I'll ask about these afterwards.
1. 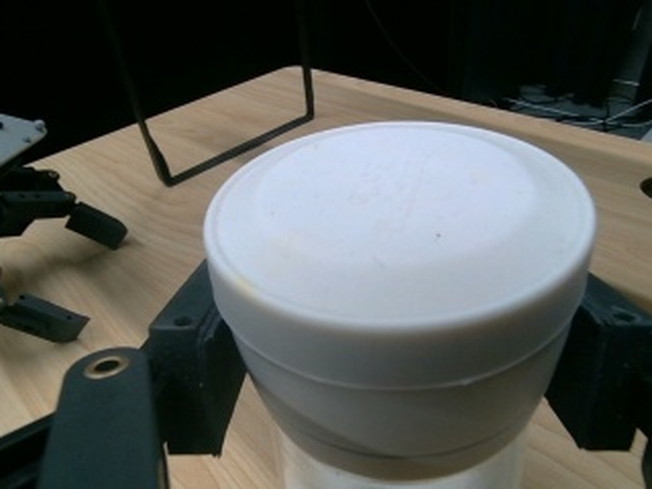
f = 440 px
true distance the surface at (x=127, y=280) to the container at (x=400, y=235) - 12 in
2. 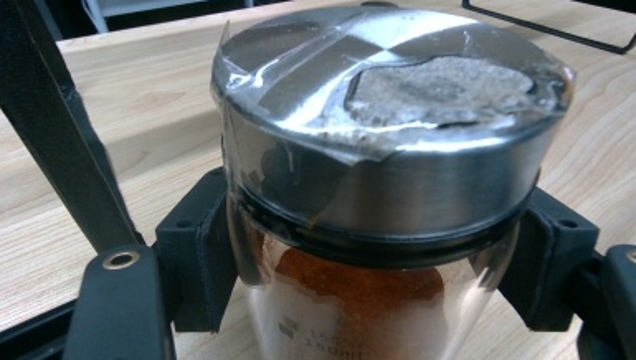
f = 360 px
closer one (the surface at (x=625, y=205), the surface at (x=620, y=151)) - the surface at (x=625, y=205)
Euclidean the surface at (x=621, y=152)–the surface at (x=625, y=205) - 3 in
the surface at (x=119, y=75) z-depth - 15 in
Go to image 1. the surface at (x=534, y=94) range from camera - 81 in
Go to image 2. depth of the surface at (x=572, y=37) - 18 in
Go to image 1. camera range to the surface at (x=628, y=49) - 71 in
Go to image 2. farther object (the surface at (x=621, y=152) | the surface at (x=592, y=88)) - the surface at (x=592, y=88)
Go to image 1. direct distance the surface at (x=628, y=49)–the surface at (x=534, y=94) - 16 in
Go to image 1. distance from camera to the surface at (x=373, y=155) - 3 in
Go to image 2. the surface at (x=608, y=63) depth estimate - 16 in
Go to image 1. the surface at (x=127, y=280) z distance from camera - 13 in
